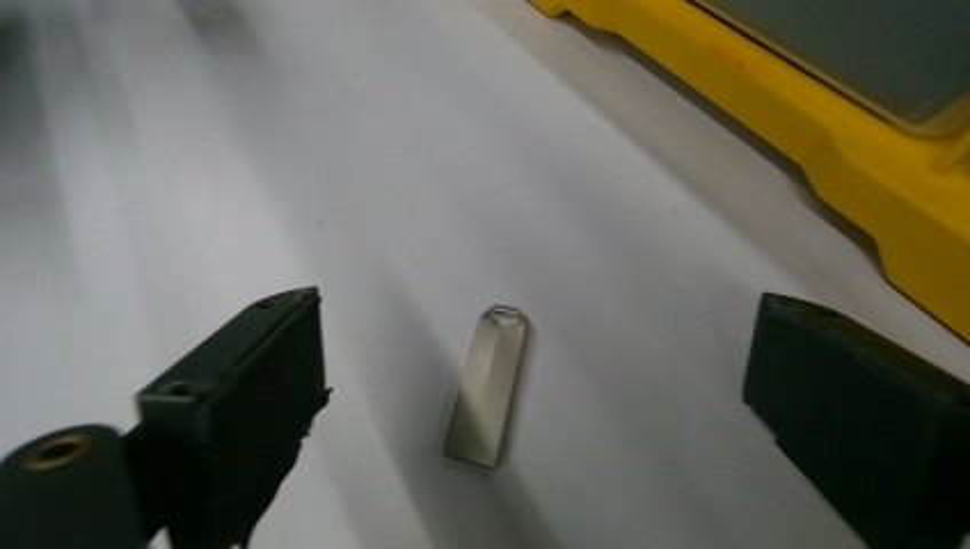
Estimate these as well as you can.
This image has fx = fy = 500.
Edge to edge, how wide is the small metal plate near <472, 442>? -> ~1.3 cm
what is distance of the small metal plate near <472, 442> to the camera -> ~11.4 cm
